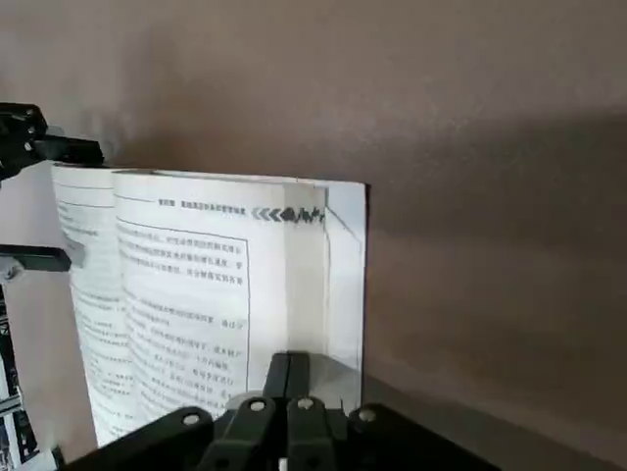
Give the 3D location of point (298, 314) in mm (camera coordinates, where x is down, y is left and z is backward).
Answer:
(29, 6, -145)

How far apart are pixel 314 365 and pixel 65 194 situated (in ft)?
0.71

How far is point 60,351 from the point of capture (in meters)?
0.57

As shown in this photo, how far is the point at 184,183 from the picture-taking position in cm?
16.3

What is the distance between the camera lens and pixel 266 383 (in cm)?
12.6

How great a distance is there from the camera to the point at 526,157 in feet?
0.30

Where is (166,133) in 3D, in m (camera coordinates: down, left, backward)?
(-0.060, 0.087, -0.220)

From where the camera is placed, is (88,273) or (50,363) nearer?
(88,273)

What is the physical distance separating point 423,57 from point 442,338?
8.2 centimetres

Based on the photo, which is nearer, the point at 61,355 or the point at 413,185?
the point at 413,185

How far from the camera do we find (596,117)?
0.08m

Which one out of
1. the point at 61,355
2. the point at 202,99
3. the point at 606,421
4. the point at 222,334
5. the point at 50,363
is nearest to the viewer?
the point at 606,421

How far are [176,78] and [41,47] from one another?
11.70 inches

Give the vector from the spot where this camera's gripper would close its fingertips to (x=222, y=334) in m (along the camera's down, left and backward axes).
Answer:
(-0.012, 0.031, -0.009)

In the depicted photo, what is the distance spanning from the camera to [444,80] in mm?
103

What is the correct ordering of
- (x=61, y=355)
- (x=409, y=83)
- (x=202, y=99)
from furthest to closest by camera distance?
(x=61, y=355)
(x=202, y=99)
(x=409, y=83)

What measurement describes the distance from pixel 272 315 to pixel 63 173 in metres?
0.20

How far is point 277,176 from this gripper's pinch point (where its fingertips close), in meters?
0.08

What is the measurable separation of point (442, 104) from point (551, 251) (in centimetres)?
4.7

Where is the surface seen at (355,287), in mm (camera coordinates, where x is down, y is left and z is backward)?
(17, -14, -132)

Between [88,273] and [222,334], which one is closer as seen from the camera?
[222,334]

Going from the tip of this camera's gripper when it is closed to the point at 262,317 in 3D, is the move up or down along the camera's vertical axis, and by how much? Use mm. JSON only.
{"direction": "up", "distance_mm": 22}

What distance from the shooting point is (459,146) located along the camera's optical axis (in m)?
0.10

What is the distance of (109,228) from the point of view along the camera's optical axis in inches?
9.15

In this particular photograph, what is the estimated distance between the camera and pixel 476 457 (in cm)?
8.5

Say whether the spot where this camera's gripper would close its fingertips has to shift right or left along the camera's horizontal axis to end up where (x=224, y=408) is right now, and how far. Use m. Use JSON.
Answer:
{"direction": "left", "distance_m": 0.032}

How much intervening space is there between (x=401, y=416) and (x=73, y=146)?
25.1 cm
